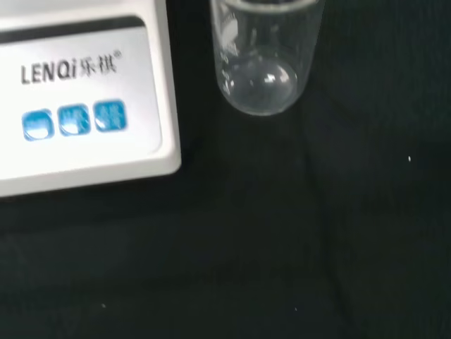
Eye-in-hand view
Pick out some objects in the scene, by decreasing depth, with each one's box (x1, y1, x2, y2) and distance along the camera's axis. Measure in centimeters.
- white digital scale: [0, 0, 181, 197]; 19.2 cm
- clear glass beaker: [210, 0, 325, 116]; 18.6 cm

